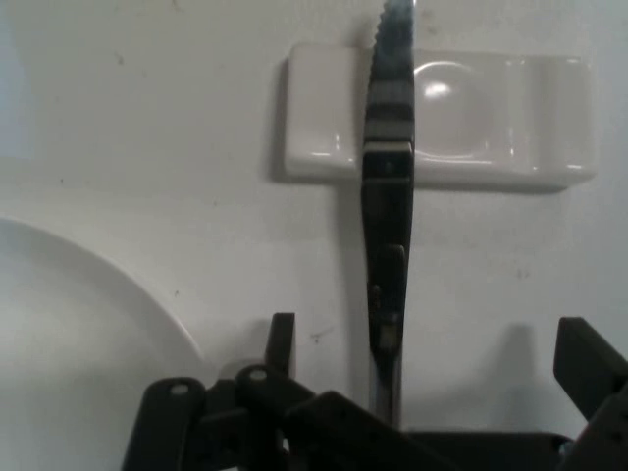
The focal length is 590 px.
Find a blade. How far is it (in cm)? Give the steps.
Location: (389, 123)
Opposite edges: (371, 71), (413, 72)
Size in pixels = √((413 − 371)² + (72 − 71)²) = 42 px
Real size ≈ 1.3 cm
Depth = focal length × real size / size in pixels = 590 × 1.3 / 42 = 18.3 cm
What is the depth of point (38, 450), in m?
0.189
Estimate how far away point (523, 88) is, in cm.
19.1
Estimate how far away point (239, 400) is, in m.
0.127
